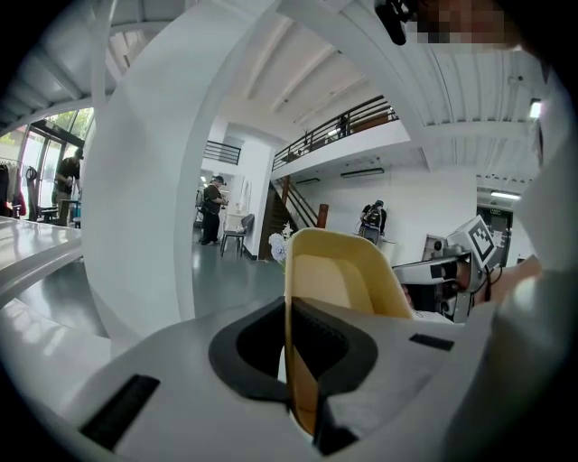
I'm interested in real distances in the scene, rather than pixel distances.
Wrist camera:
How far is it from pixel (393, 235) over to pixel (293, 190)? 3.1 m.
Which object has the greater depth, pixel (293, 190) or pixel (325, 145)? Pixel (293, 190).
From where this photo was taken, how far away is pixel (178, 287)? 0.2 m.
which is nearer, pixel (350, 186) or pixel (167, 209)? Pixel (167, 209).
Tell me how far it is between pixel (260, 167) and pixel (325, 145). 1.8 m.
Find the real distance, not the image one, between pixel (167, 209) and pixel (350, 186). 4.0 m.
